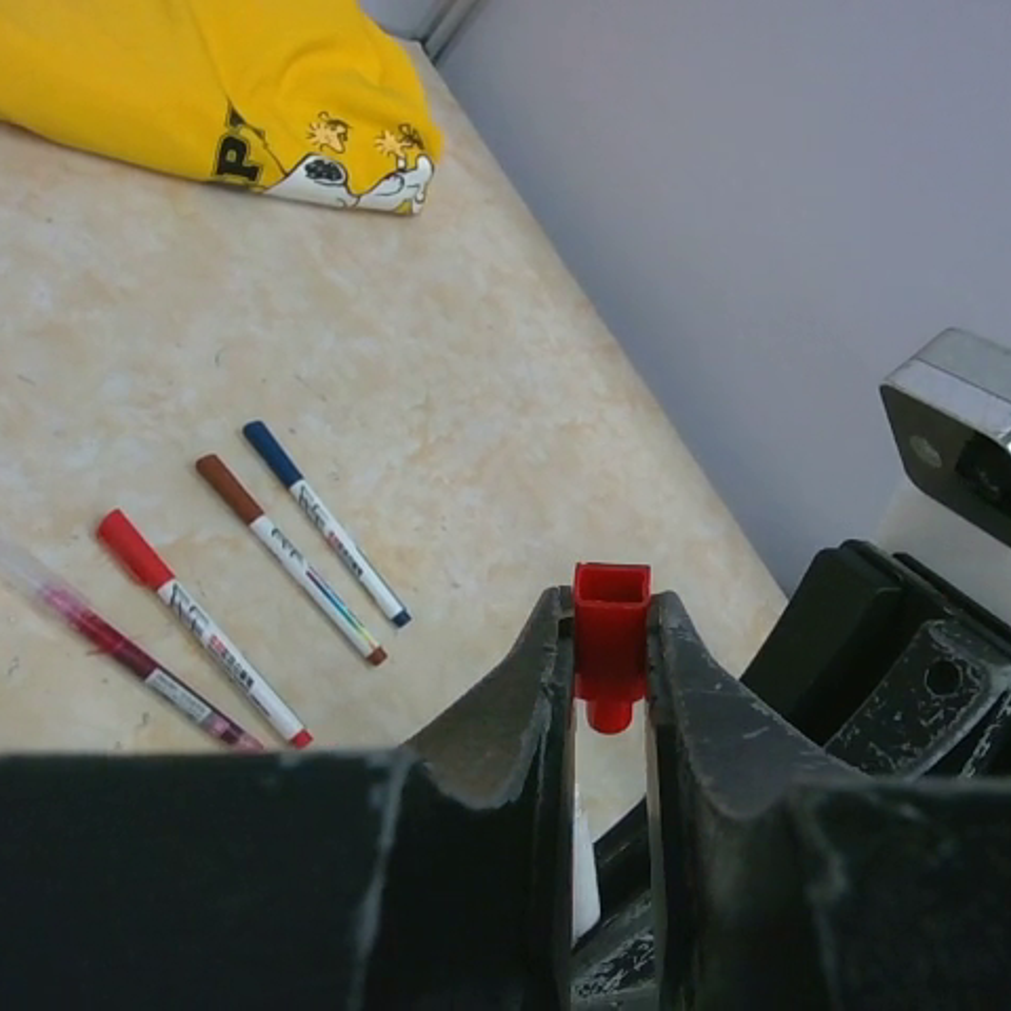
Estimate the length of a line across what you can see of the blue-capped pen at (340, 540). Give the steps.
Real size ≈ 14.0 cm
Endpoints: (250, 424), (405, 624)
Size in pixels = √((405 − 250)² + (624 − 424)²) = 253 px
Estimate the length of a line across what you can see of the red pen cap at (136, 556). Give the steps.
Real size ≈ 3.9 cm
Endpoints: (106, 519), (161, 585)
Size in pixels = √((161 − 106)² + (585 − 519)²) = 86 px
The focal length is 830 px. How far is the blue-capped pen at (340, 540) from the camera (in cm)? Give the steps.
Distance = focal length × real size / size in pixels = 830 × 14.0 / 253 = 45.9 cm
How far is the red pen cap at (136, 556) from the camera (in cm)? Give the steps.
Distance = focal length × real size / size in pixels = 830 × 3.9 / 86 = 37.6 cm
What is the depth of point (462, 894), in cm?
5.2
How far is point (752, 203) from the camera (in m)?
0.761
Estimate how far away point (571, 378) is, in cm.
72.4
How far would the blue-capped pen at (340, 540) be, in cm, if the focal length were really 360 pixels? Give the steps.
Distance = focal length × real size / size in pixels = 360 × 14.0 / 253 = 19.9 cm
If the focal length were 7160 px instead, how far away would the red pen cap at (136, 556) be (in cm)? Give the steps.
Distance = focal length × real size / size in pixels = 7160 × 3.9 / 86 = 324.7 cm
